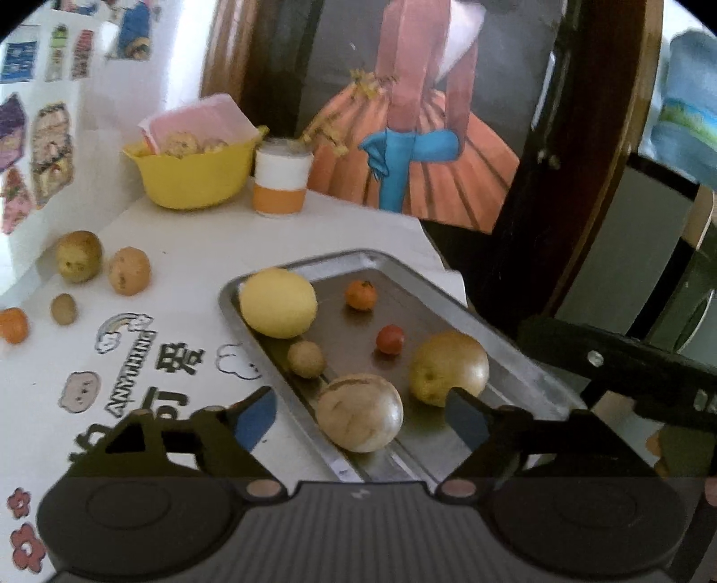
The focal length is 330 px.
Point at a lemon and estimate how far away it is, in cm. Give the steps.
Location: (278, 303)
Edges: (238, 303), (317, 303)
Size in pixels = 317 - 238 = 79 px
Real size ~ 6.1 cm
Distance from the camera = focal length * real size / size in pixels = 330 * 6.1 / 79 = 25.5 cm
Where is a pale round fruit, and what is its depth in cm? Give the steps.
Location: (361, 413)
Edges: (315, 413), (403, 413)
Size in pixels = 403 - 315 = 88 px
Real size ~ 5.1 cm
Distance from the camera = focal length * real size / size in pixels = 330 * 5.1 / 88 = 19.1 cm
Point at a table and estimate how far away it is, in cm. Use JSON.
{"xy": [188, 251], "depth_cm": 33.8}
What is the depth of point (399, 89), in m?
0.65
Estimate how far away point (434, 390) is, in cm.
20.9
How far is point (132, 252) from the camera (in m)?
0.25
